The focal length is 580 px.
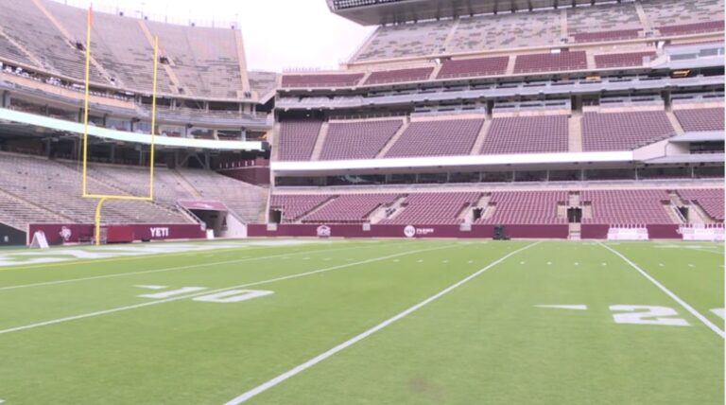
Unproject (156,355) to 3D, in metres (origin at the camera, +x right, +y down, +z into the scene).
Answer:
(-2.08, 1.54, 5.86)

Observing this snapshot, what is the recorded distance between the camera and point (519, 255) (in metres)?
22.6

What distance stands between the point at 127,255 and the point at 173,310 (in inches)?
555

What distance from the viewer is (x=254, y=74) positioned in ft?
213

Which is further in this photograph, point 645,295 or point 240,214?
point 240,214

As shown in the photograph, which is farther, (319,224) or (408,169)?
(408,169)

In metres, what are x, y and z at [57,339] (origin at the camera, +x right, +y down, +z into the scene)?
(-3.47, 1.55, 6.61)

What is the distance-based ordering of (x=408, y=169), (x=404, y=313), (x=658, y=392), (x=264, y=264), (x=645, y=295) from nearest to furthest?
(x=658, y=392) < (x=404, y=313) < (x=645, y=295) < (x=264, y=264) < (x=408, y=169)

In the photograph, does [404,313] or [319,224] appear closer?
[404,313]

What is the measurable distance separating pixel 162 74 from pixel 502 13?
134 ft

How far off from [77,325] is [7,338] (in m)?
0.95

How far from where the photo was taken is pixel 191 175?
56.8 m

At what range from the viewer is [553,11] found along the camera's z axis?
69062mm

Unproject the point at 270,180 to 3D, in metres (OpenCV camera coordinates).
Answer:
(-9.44, -2.28, 59.66)

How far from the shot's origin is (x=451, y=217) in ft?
157

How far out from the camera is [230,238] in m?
45.0

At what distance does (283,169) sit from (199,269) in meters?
42.6

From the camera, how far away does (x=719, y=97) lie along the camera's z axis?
53969 millimetres

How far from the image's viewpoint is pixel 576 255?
22.6m

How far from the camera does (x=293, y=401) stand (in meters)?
4.38

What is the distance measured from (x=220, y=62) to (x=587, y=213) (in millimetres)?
40945

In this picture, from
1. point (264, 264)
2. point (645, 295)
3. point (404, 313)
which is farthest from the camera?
point (264, 264)

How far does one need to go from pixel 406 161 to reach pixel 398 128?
690cm
